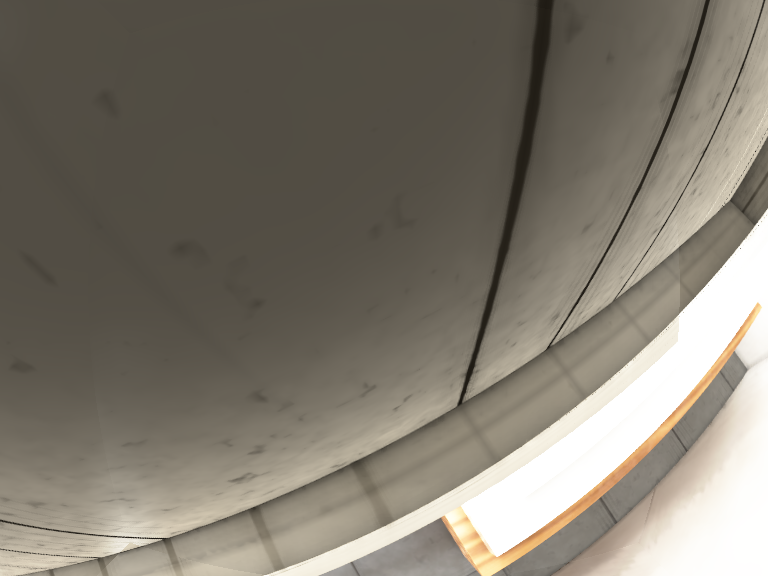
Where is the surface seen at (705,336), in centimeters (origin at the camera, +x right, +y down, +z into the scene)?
(107.0, 16.1, 92.5)

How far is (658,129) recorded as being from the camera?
250 millimetres

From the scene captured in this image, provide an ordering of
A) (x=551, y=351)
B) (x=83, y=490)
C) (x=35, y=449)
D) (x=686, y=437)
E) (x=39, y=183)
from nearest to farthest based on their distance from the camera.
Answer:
(x=39, y=183), (x=35, y=449), (x=83, y=490), (x=551, y=351), (x=686, y=437)

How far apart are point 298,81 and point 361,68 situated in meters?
0.02

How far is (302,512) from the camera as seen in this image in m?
0.53

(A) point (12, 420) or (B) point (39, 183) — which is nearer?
(B) point (39, 183)

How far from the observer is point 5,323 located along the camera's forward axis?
10.4cm

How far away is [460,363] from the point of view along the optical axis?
425mm

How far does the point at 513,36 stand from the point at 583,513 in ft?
5.48

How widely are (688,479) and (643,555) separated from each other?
1.487ft

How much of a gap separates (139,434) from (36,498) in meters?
0.19

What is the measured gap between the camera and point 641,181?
12.20 inches

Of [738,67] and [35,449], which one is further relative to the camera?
[738,67]

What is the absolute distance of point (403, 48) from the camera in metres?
0.12

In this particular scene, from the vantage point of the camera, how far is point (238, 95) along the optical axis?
4.05 inches

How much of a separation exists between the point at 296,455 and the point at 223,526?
30.3cm

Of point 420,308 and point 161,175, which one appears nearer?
point 161,175

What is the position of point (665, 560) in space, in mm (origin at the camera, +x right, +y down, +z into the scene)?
(758, 734, 618)

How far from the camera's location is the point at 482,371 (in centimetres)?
51.1

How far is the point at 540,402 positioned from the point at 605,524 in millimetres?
1152

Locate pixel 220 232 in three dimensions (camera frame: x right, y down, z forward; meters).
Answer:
(-0.065, -0.022, 0.139)

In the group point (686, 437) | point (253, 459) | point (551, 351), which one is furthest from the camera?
point (686, 437)

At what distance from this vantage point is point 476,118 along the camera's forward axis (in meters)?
0.16
